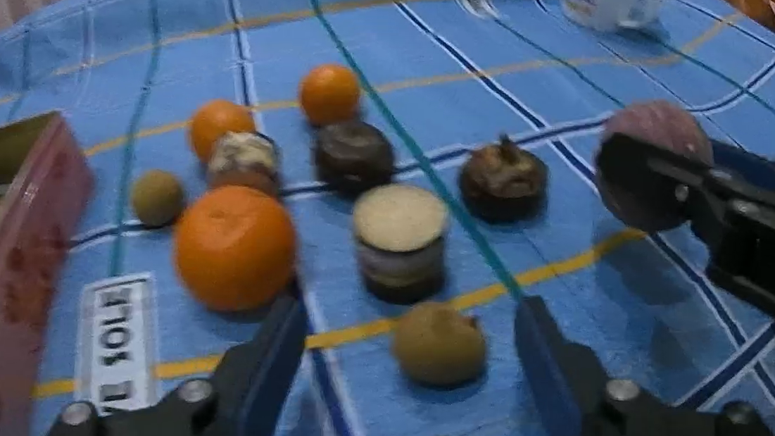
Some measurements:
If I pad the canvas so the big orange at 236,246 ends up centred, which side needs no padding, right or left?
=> right
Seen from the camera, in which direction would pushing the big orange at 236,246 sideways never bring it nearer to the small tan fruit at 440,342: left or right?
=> left
